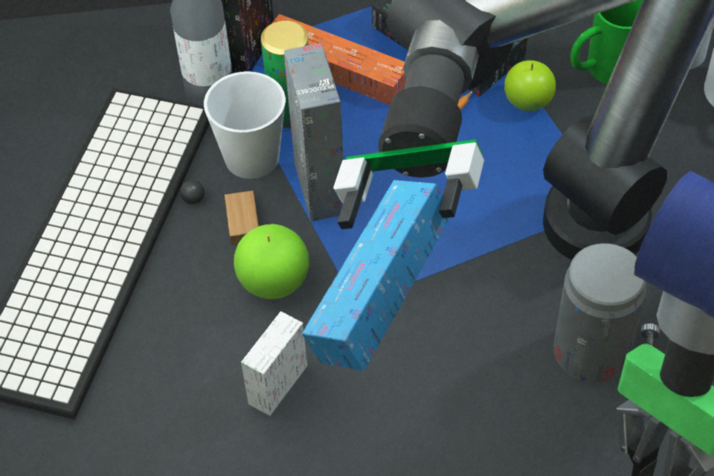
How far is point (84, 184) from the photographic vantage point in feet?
5.225

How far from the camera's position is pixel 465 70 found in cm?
134.0

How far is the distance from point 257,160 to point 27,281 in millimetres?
290

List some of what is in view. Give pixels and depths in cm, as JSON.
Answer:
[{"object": "keyboard", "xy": [94, 249], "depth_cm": 153.7}, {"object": "box", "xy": [376, 276], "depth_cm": 115.9}]

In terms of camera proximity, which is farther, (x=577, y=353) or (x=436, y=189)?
(x=577, y=353)

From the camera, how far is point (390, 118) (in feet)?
4.204

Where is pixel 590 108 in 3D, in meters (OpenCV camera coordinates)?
(0.281, -0.156, 1.662)

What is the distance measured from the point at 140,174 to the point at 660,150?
23.84 inches

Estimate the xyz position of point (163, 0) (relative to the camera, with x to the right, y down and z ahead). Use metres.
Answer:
(-0.399, -0.490, 2.851)

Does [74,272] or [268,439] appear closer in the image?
[268,439]

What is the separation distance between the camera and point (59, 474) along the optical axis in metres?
1.388

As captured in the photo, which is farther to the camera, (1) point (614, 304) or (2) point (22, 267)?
(2) point (22, 267)

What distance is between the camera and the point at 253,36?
1680 mm

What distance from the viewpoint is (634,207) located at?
57.56 inches

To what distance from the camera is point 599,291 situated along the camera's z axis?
1326 mm

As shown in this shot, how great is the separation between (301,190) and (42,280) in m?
0.310

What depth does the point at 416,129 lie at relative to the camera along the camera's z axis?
125.8 centimetres

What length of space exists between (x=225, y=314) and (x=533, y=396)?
1.121ft
